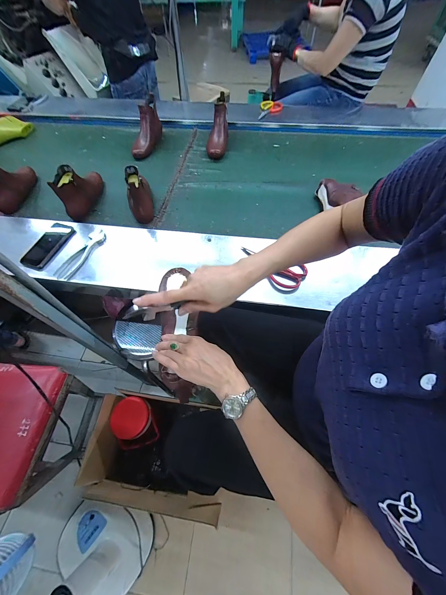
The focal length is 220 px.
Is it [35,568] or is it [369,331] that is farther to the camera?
[35,568]

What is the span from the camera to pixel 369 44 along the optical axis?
0.93 meters

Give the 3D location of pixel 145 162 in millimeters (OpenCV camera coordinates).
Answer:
(-325, -565, 941)

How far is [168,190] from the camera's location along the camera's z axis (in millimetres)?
871

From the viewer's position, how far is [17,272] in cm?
46.0

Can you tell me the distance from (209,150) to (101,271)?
27.02 inches

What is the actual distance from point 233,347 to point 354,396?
382 mm

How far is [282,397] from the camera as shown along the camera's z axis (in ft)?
1.80

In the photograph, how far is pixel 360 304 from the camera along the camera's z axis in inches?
8.67

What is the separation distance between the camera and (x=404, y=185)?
0.22 m

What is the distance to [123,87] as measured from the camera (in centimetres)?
134.7

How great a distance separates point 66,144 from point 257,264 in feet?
4.17

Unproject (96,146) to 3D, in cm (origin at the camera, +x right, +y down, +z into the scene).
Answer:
(-58.9, -70.3, 104.7)

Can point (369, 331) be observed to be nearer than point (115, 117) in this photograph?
Yes

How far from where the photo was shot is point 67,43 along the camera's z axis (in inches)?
49.83

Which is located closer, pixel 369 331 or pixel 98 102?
pixel 369 331

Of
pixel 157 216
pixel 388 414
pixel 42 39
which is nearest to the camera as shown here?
pixel 388 414

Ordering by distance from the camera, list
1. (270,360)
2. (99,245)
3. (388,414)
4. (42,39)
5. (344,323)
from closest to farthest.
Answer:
(388,414)
(344,323)
(270,360)
(99,245)
(42,39)

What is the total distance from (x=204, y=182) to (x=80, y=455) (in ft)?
4.28

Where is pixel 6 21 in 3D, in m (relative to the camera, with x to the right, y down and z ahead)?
(-1.195, -1.523, 1.240)

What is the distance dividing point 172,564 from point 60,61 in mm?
2624

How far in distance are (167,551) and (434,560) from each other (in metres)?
1.19

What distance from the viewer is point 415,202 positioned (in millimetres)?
209
